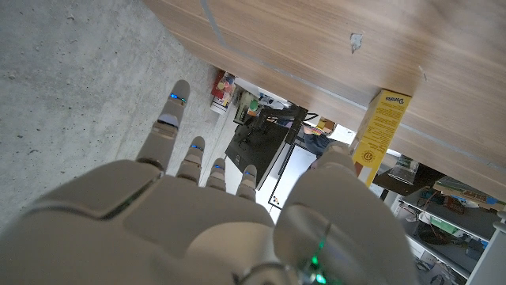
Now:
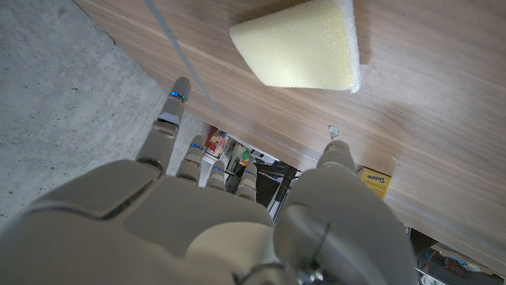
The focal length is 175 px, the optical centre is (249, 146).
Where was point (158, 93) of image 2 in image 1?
[158, 28]
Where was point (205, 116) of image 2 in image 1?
[212, 56]
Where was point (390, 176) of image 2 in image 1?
[410, 97]
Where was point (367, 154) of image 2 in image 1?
[389, 69]
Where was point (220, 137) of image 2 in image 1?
[227, 83]
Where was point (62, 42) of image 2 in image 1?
out of view
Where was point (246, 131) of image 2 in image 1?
[256, 68]
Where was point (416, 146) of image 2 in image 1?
[451, 42]
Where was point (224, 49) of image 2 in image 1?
out of view
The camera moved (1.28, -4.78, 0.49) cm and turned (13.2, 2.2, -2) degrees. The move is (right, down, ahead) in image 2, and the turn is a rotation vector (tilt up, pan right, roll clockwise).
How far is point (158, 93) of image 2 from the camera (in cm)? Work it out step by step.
Match in image 1: (158, 28)
Lens distortion: small, but non-square pixels can throw off triangulation
Depth by eye ≈ 59.0 cm
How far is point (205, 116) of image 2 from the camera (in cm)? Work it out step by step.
Match in image 1: (212, 56)
Lens distortion: small, but non-square pixels can throw off triangulation
Depth by eye ≈ 65.8 cm
